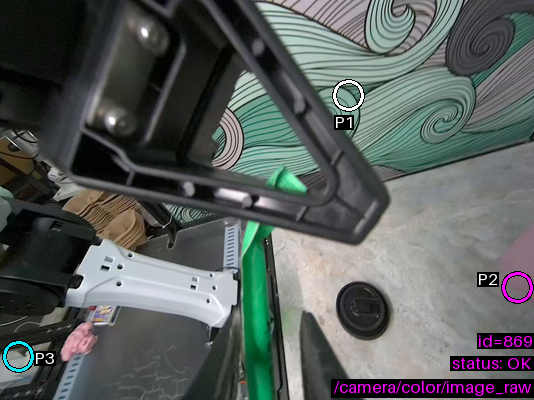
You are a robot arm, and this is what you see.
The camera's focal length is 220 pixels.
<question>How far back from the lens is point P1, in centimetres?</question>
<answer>47.9</answer>
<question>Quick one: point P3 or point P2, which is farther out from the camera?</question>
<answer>point P3</answer>
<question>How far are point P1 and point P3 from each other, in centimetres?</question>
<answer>97.3</answer>
